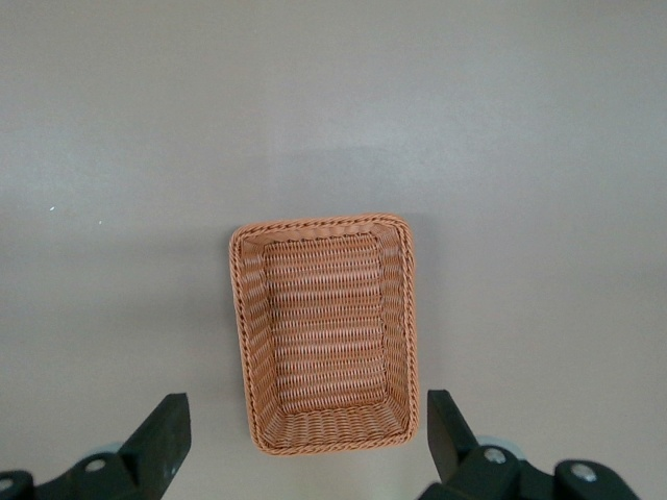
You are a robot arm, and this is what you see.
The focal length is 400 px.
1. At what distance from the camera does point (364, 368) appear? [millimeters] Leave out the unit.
624
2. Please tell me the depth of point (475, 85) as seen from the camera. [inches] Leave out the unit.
22.3
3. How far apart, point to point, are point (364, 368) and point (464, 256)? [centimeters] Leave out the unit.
22.9
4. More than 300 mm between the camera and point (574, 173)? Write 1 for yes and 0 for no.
1
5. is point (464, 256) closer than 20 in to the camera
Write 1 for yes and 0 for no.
0
